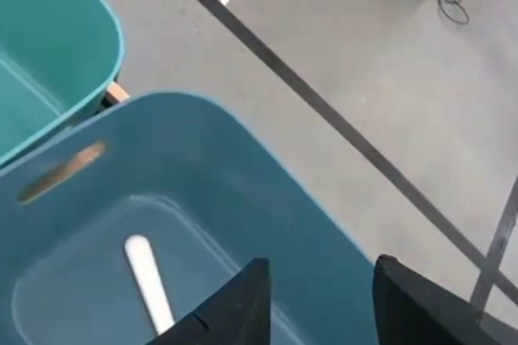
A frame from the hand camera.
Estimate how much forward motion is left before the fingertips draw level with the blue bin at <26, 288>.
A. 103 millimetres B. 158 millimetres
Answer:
B
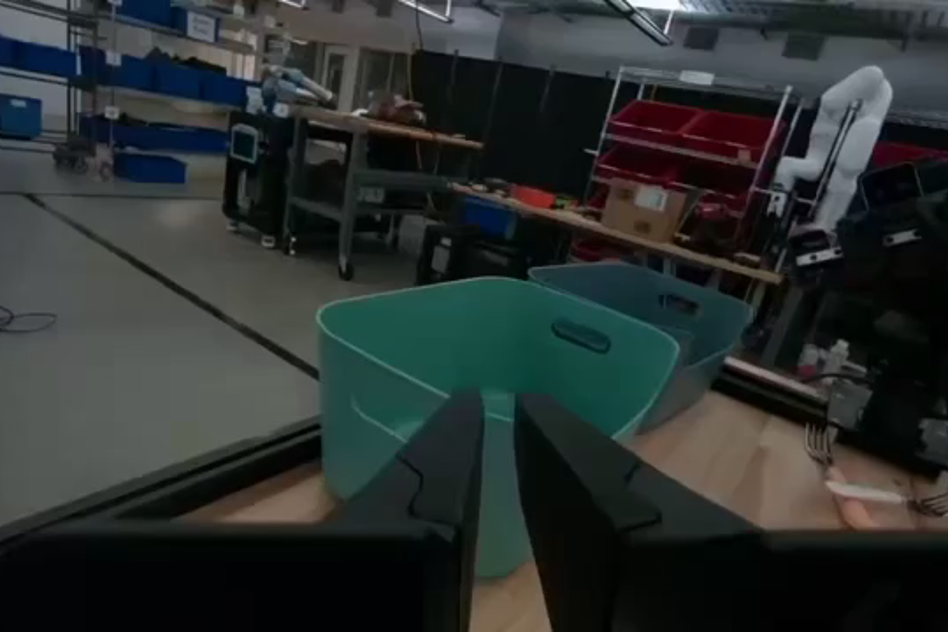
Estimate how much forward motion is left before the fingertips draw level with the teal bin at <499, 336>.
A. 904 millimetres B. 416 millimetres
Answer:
B
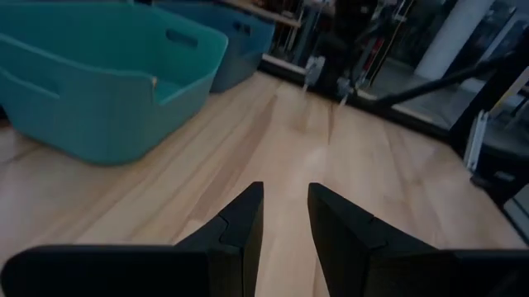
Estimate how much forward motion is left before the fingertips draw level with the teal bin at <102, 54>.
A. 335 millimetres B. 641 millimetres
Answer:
A
